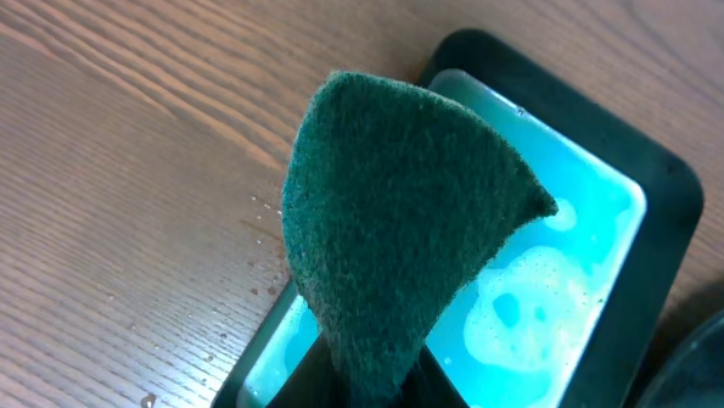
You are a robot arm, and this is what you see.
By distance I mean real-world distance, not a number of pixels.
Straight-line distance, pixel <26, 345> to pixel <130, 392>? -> It's about 0.061 m.
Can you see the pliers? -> No.
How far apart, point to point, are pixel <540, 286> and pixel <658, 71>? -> ~0.193 m
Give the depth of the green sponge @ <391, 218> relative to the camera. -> Maybe 0.073 m.
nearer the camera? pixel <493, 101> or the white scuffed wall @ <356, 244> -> I can't tell, because I don't see any white scuffed wall.
